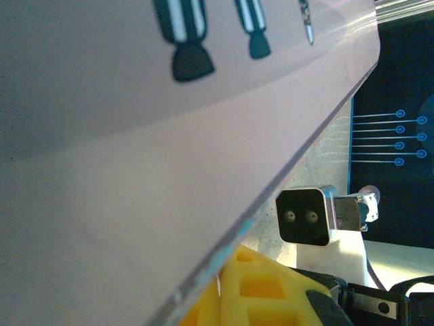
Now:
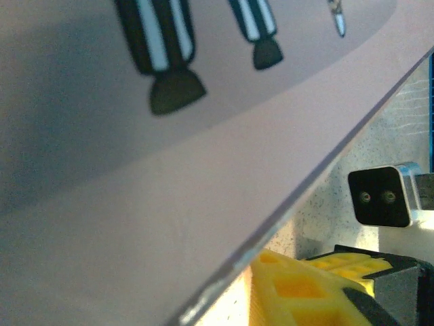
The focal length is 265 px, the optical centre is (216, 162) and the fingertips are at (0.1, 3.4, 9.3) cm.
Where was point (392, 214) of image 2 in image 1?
[313, 233]
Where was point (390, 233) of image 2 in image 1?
[309, 251]
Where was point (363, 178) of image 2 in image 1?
[290, 198]
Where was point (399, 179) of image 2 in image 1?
[322, 200]
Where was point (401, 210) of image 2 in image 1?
[322, 229]
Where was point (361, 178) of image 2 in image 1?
[289, 198]
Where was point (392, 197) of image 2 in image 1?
[315, 217]
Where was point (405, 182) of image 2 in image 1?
[327, 203]
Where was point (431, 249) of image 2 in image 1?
[343, 267]
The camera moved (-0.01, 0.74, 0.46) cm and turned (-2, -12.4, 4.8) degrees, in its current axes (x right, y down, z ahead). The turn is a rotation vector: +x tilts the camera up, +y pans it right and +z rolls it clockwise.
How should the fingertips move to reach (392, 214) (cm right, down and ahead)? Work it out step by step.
Same point in image 1: (313, 233)
Lens distortion: small
Corrected for the turn = (313, 233) rotated by (2, 12.4, -4.8) degrees = (390, 219)
Disparity in y = 219 − 214 = 5 px, too small to triangulate
Depth by eye ≈ 17.5 cm
Right of the camera = (x − centre x) × depth ÷ focal length = (392 − 216) × 17.5 ÷ 265 = 11.6 cm
Down from the camera = (y − centre y) × depth ÷ focal length = (214 − 162) × 17.5 ÷ 265 = 3.4 cm
From the fingertips = (right, down, depth) − fingertips = (11.6, 3.4, 17.5) − (0.1, 3.4, 9.3) = (11.5, 0.0, 8.2) cm
Between the fingers? no
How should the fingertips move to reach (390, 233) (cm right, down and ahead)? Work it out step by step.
Same point in image 1: (309, 251)
Lens distortion: small
Corrected for the turn = (309, 251) rotated by (2, 12.4, -4.8) degrees = (386, 239)
Disparity in y = 239 − 233 = 6 px, too small to triangulate
Depth by eye ≈ 18.5 cm
Right of the camera ≈ 12.3 cm
Down from the camera ≈ 5.0 cm
From the fingertips = (right, down, depth) − fingertips = (12.3, 5.0, 18.5) − (0.1, 3.4, 9.3) = (12.2, 1.6, 9.2) cm
Between the fingers? no
